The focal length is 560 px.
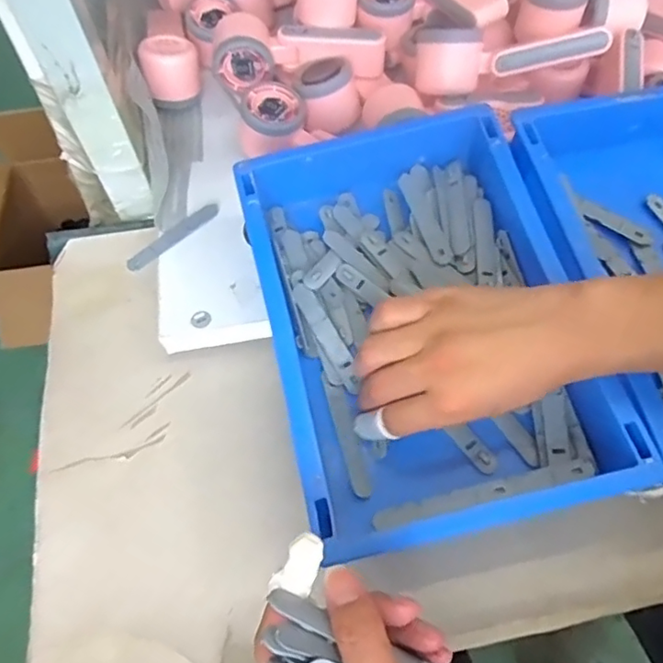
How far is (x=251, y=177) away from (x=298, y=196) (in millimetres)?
59

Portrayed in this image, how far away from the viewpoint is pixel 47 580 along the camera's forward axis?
1.275 ft

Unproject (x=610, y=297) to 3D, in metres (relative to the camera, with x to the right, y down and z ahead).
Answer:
(0.160, -0.019, 0.325)

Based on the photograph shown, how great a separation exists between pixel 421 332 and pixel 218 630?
243 mm

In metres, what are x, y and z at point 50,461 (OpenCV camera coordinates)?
(-0.215, 0.100, 0.433)

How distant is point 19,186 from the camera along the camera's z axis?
1.204 metres

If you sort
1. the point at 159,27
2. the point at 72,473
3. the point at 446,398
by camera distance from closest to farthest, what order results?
the point at 446,398, the point at 72,473, the point at 159,27

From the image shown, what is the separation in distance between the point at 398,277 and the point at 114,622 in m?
0.314

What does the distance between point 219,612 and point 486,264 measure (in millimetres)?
317

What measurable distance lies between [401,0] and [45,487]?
0.543 m

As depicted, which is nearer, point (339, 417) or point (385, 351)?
point (385, 351)

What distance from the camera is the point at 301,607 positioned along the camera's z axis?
0.272m

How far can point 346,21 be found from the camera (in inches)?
22.08

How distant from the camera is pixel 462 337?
0.335 m

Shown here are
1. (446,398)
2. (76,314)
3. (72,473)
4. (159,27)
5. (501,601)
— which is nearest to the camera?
(446,398)

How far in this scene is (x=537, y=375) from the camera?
0.332 metres

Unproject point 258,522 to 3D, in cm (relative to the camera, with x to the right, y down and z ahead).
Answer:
(-5.6, 14.5, 42.9)

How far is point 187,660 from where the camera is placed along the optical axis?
14.42 inches

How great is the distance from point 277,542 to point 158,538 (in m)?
0.087

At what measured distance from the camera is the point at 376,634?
25.5 cm

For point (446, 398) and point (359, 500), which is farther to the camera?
point (359, 500)

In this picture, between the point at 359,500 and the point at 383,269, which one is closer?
the point at 359,500

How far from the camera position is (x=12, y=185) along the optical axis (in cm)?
118.8
